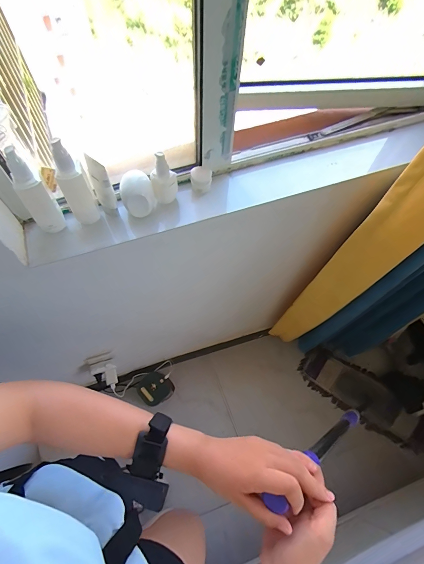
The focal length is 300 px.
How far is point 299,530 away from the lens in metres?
0.30

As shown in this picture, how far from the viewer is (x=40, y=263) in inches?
19.71

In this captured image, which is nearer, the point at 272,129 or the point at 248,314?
the point at 272,129

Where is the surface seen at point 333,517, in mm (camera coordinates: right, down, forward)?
(124, 241, 307)

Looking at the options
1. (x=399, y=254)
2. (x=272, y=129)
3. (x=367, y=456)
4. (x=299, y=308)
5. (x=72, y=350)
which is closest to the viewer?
(x=399, y=254)

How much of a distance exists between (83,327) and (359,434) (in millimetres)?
1210

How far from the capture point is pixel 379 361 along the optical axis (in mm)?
1340

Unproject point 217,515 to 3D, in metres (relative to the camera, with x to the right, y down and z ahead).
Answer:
(0.021, 0.888, 1.121)

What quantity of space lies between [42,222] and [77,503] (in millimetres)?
454

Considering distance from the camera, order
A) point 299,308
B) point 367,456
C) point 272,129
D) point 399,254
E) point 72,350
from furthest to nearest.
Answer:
1. point 367,456
2. point 299,308
3. point 72,350
4. point 272,129
5. point 399,254

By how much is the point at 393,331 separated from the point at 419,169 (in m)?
0.65

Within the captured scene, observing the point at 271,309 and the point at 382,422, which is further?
the point at 382,422

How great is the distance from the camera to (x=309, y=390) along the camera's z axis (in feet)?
4.46

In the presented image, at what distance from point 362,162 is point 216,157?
389 millimetres

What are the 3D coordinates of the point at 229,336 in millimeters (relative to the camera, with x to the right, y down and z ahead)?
(72, 233, 1288)

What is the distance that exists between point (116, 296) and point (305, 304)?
59.2cm

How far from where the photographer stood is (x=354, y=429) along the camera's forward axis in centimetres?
129.9

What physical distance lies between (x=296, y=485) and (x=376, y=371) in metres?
1.25

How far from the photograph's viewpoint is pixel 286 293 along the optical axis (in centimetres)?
96.0

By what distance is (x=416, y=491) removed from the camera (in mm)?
1026

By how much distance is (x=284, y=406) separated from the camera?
1.36 metres

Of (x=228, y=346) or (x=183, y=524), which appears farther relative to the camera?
(x=228, y=346)

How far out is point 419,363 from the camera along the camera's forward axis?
4.104ft
